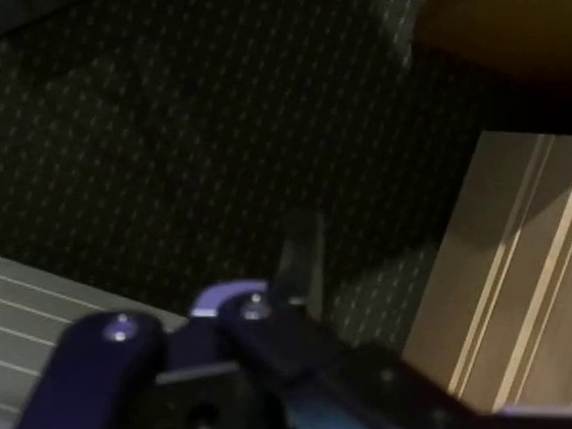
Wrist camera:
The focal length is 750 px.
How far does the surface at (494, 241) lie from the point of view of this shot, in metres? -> Roughly 0.874 metres from the viewpoint.
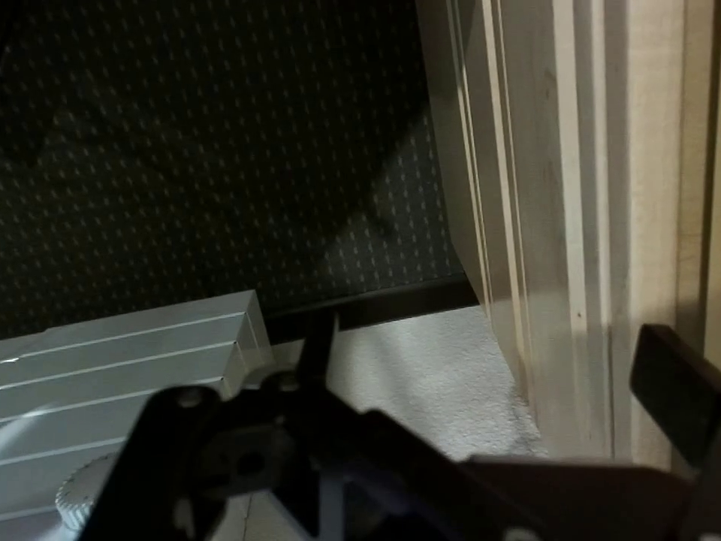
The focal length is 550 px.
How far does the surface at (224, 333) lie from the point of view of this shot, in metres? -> Roughly 0.724 metres from the viewpoint.
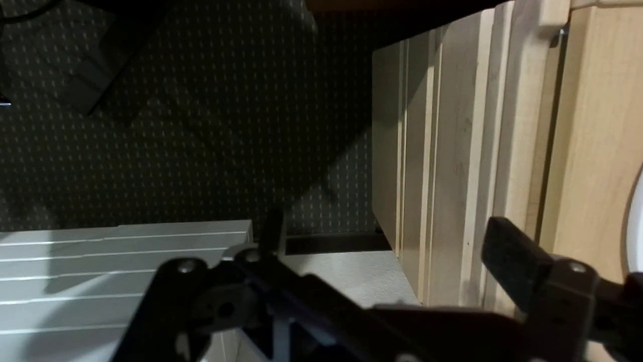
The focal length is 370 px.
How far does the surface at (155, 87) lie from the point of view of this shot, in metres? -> Roughly 0.966 metres from the viewpoint.
